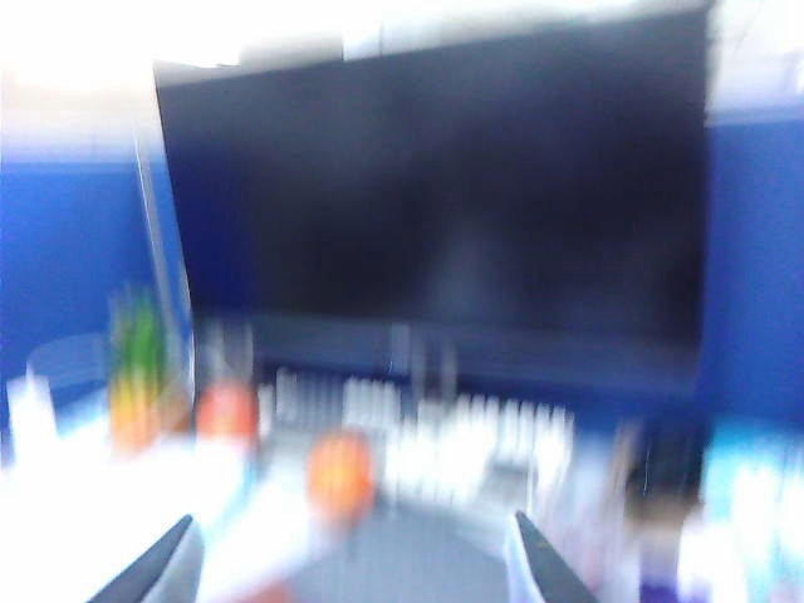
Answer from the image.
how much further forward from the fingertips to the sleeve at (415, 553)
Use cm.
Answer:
25.0 cm
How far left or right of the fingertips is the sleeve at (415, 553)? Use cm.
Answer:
0.9 cm right
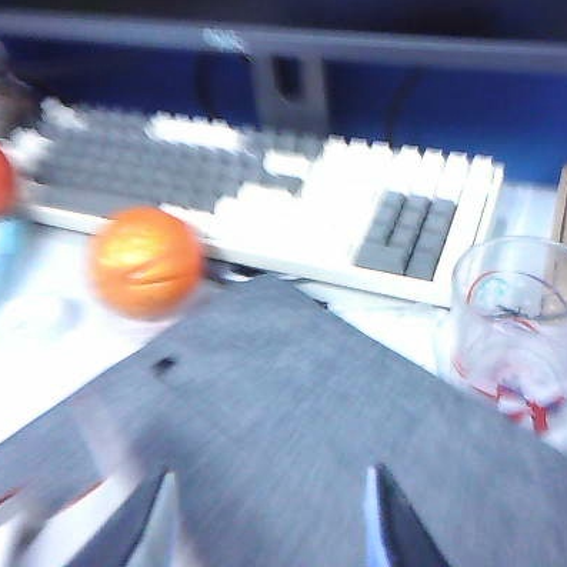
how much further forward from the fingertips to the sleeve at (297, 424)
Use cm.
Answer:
16.9 cm
